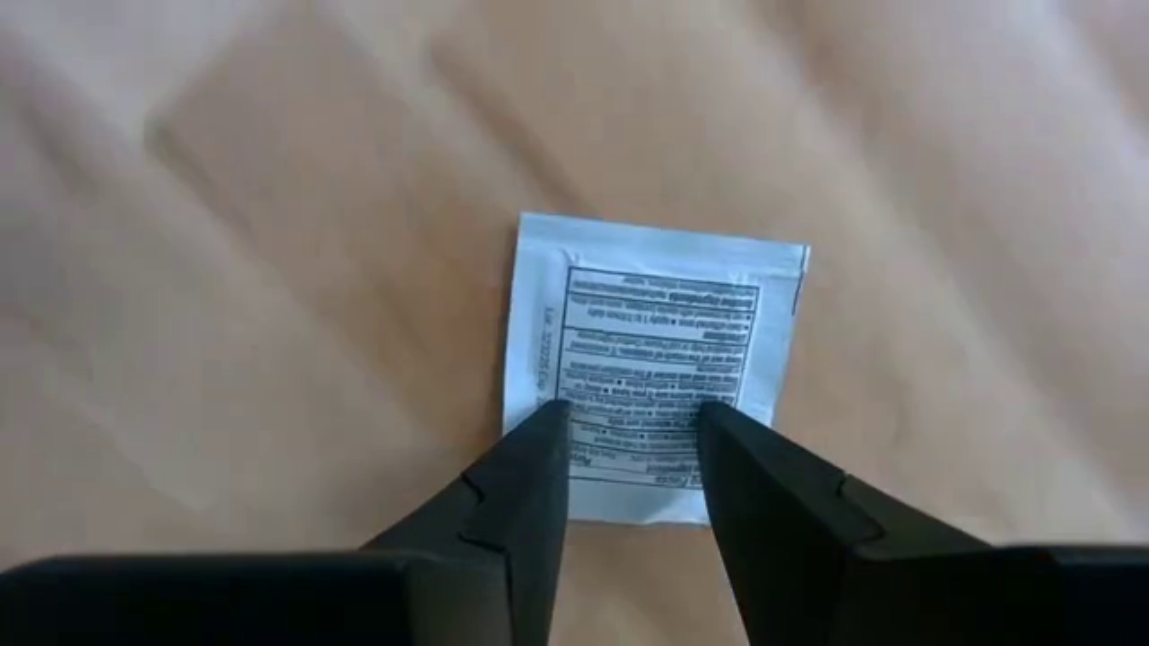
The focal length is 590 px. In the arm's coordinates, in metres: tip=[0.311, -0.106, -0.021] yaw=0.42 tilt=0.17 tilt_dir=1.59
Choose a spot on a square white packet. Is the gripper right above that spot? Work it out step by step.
Square white packet: at (650, 359)
Going straight down, the gripper lands at: (642, 422)
Offset right in the image ≈ 0.001 m
Offset up in the image ≈ 0.013 m
Image right, in the arm's axes = (cos(yaw), sin(yaw)) = (cos(0.42), sin(0.42)) = (0.913, 0.408)
Image up, in the arm's axes = (-sin(yaw), cos(yaw)) = (-0.408, 0.913)
Move = offset right × image right + offset up × image up = 0.001 × (0.913, 0.408) + 0.013 × (-0.408, 0.913) = (-0.004, 0.012) m
Target = tip + move = (0.311, -0.106) + (-0.004, 0.012) = (0.307, -0.094) m
Distance to move = √((-0.004)² + 0.012²) = 0.013 m
Lined up (within 0.02 m)? 0.013 < 0.02, so yes
